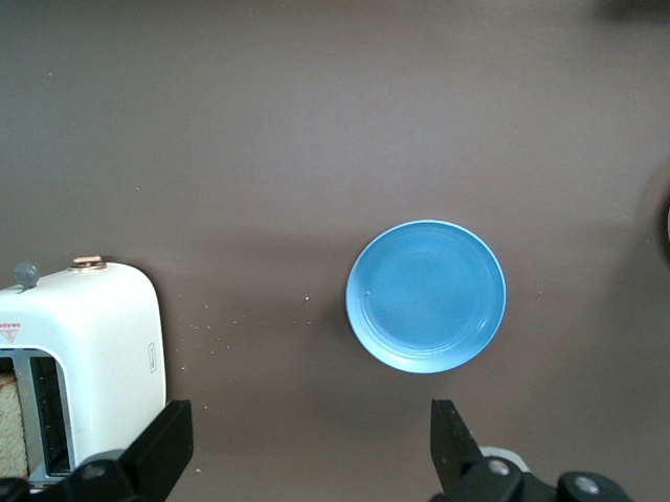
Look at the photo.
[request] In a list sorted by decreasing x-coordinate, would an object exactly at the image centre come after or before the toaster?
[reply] before
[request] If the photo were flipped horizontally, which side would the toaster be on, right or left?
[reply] right
